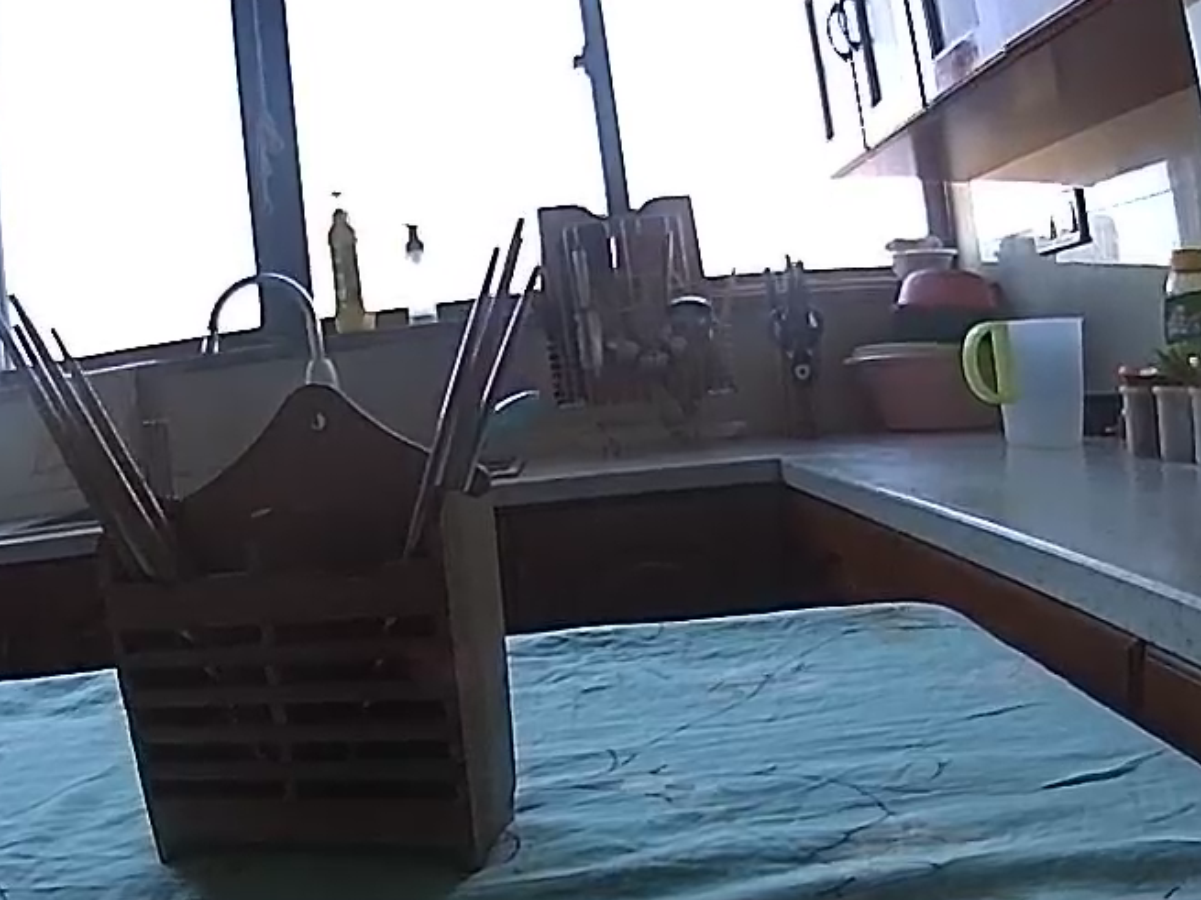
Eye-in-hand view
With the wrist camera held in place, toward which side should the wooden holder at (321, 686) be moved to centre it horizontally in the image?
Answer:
Right.
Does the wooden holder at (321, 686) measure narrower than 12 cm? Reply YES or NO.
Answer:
NO.
